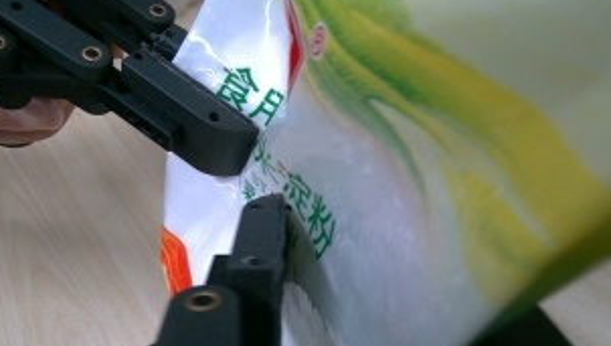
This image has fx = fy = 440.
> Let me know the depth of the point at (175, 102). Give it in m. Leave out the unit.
0.118
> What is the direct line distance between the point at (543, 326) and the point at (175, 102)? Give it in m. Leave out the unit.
0.098
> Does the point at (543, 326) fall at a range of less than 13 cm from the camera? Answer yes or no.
Yes.
